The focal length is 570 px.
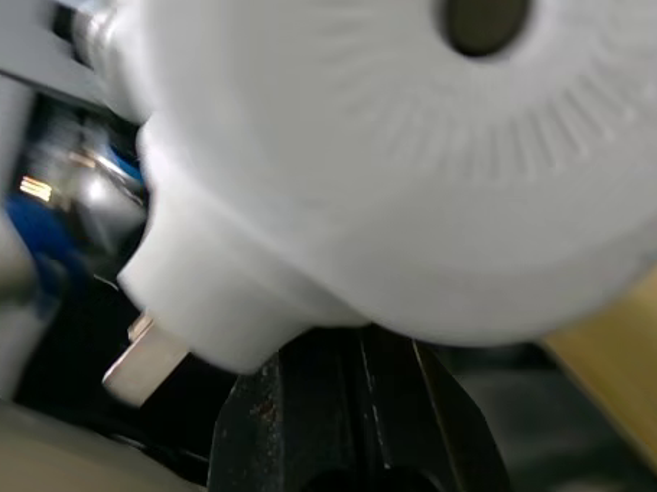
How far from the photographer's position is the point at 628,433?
275 mm

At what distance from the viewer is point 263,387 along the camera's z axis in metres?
0.067

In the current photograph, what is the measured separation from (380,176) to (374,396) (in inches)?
1.00

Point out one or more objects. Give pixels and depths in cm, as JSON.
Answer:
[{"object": "heater", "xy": [423, 107], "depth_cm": 5.7}]

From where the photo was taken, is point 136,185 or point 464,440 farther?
point 136,185

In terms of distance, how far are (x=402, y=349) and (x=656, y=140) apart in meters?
0.035

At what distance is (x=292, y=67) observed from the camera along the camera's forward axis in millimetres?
55

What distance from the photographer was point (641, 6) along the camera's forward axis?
0.056 m

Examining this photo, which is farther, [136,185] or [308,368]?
[136,185]

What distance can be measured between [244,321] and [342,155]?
0.022 meters

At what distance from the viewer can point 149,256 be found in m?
0.064

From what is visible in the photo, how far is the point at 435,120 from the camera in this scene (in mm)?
57

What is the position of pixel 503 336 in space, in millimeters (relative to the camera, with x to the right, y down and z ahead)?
(18, 10, 60)

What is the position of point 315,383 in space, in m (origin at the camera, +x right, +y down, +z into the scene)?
(-0.002, 0.016, 0.066)

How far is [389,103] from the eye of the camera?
56 mm

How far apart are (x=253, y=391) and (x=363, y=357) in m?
0.014

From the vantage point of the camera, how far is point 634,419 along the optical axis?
281 millimetres
